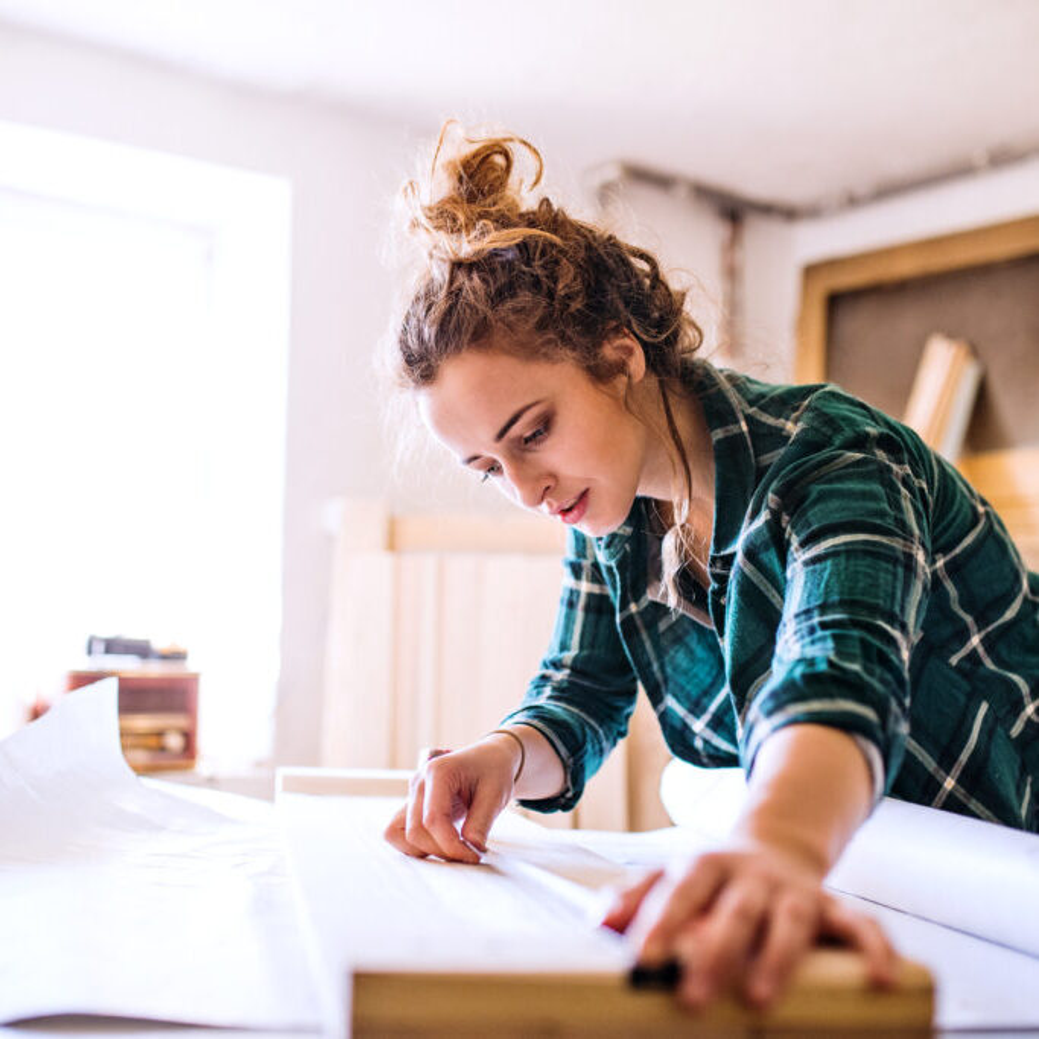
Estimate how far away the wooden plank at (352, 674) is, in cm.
198.6
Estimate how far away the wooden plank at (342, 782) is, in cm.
113.2
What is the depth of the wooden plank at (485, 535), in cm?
208.8
